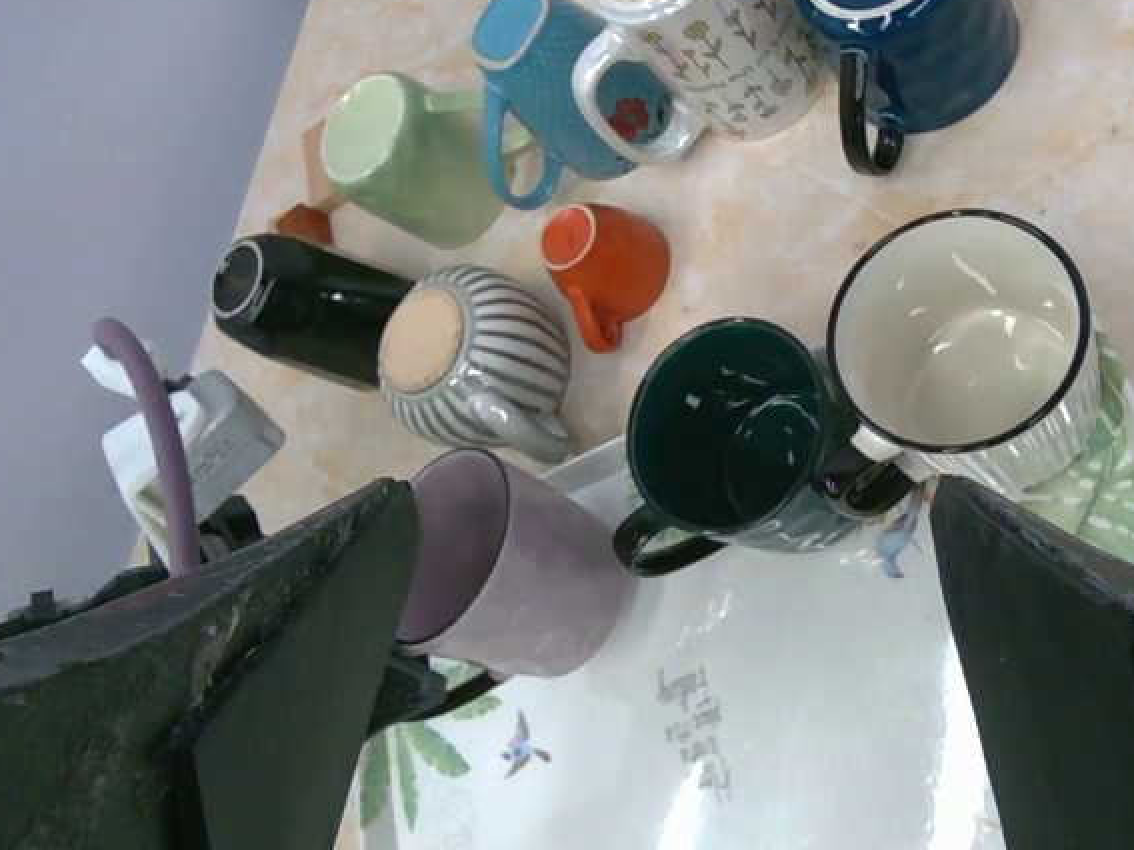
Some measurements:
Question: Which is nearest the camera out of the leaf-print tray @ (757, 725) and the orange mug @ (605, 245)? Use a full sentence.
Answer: Of the leaf-print tray @ (757, 725) and the orange mug @ (605, 245), the camera is closer to the leaf-print tray.

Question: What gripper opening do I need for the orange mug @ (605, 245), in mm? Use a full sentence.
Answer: The real width of the orange mug @ (605, 245) is roughly 64 millimeters.

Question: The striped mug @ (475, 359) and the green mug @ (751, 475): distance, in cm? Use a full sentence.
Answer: Measured in 3D, the distance from the striped mug @ (475, 359) to the green mug @ (751, 475) is 15.4 centimeters.

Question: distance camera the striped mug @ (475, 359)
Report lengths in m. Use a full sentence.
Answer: The striped mug @ (475, 359) has a depth from the camera of 0.446 meters.

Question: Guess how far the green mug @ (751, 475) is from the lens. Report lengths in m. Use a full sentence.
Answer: The camera is separated from the green mug @ (751, 475) by 0.413 meters.

